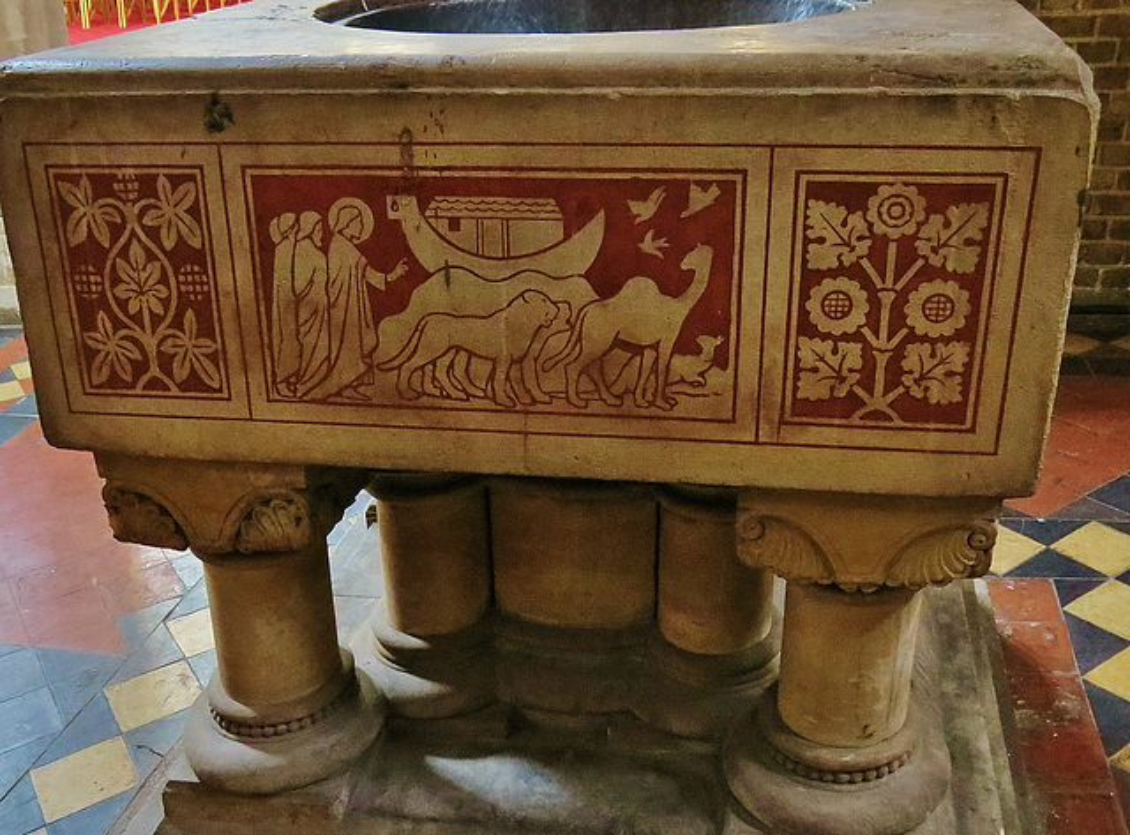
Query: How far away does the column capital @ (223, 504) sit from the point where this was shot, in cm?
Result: 149
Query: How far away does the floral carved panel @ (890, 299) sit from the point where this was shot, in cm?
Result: 130
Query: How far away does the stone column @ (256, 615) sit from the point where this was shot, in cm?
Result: 157
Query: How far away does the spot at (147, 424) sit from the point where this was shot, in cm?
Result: 144
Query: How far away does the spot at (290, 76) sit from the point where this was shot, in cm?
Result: 131
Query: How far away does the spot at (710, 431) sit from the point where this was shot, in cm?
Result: 136
